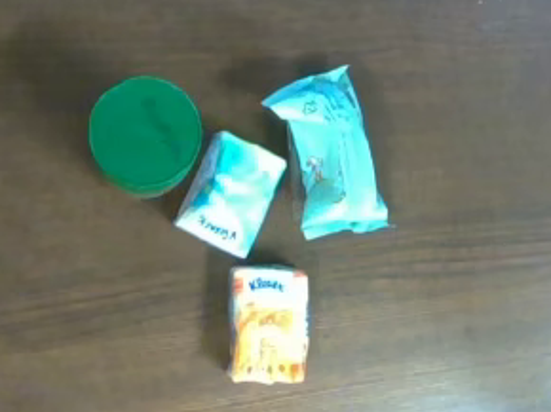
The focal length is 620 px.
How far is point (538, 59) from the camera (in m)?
0.52
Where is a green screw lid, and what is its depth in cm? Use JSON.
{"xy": [145, 128], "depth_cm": 36.1}
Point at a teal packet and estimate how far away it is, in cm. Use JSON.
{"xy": [314, 103], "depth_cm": 42.0}
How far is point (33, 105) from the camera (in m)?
0.43
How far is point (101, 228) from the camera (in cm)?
42.8
